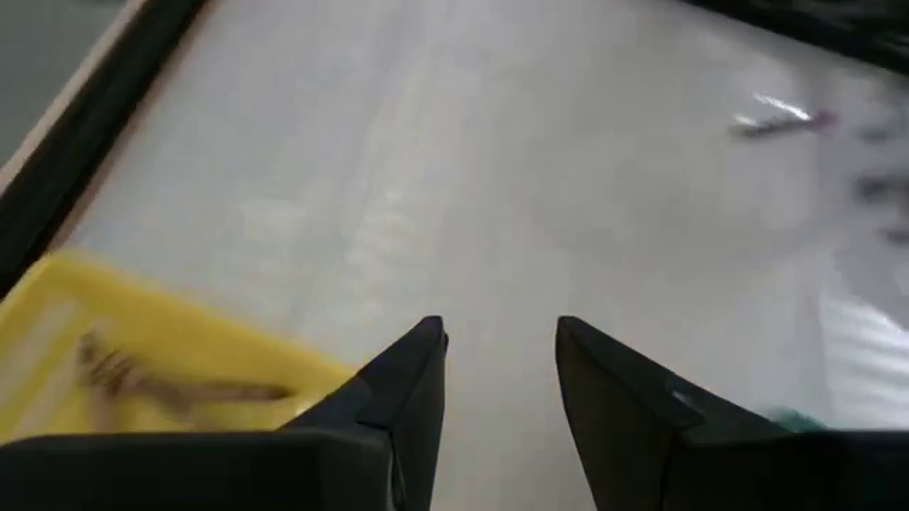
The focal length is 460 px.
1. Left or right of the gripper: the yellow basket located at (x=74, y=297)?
left
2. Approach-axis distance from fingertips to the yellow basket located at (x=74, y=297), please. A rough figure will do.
roughly 94 millimeters
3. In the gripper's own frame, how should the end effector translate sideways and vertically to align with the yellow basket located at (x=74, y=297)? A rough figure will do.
left: 188 millimeters, then down: 33 millimeters
